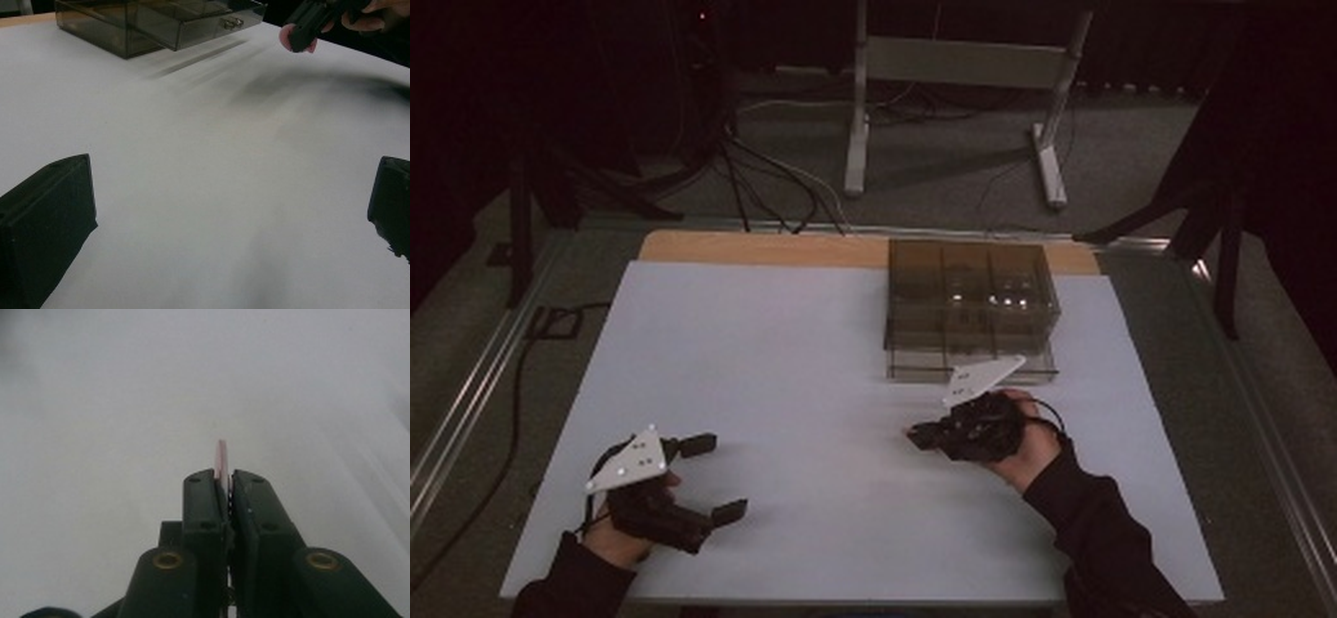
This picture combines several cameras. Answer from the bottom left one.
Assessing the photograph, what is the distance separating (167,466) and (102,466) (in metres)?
0.035

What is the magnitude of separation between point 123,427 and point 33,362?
0.085 m

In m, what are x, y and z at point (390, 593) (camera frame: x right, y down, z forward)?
(0.079, 0.055, 0.158)

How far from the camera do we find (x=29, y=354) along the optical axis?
243mm

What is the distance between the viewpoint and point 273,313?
249 mm

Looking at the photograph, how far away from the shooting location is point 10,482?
0.194 meters

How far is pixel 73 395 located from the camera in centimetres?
22.3

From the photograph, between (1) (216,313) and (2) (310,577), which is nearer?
(2) (310,577)

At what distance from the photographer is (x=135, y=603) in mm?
59

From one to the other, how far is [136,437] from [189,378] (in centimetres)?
5.1

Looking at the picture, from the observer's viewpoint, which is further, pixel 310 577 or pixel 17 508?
pixel 17 508

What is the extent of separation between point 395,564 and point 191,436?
116mm

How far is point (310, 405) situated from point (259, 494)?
131 mm

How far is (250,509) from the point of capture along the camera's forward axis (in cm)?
8.5

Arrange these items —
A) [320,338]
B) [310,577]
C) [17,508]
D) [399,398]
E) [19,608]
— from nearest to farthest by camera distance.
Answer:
[310,577] < [19,608] < [17,508] < [399,398] < [320,338]

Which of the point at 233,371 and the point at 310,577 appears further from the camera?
the point at 233,371

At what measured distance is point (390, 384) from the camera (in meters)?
0.215

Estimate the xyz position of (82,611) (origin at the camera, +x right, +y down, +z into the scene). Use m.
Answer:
(-0.055, 0.066, 0.158)

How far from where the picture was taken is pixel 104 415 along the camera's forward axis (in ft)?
0.700

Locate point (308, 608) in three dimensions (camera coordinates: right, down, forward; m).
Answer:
(0.017, 0.024, 0.062)

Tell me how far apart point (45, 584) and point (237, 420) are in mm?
129

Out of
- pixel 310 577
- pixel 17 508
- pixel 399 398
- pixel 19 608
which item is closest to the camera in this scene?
pixel 310 577

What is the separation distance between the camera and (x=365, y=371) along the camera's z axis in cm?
22.1
